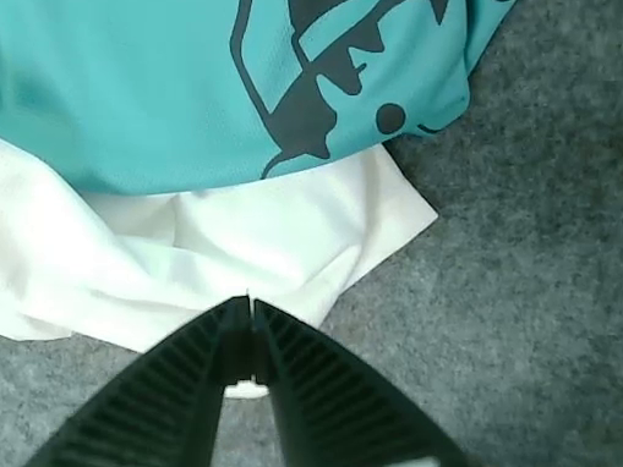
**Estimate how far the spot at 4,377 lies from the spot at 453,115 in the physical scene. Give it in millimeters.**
Roughly 211 mm.

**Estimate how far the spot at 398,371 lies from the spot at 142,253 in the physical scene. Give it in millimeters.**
Roughly 108 mm.

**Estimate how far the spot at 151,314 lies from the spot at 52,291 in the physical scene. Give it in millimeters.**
Roughly 32 mm.

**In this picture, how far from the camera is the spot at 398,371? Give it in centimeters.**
Roughly 22 cm.

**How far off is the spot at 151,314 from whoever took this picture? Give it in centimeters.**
Roughly 18 cm.

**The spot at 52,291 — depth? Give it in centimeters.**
Roughly 17 cm.

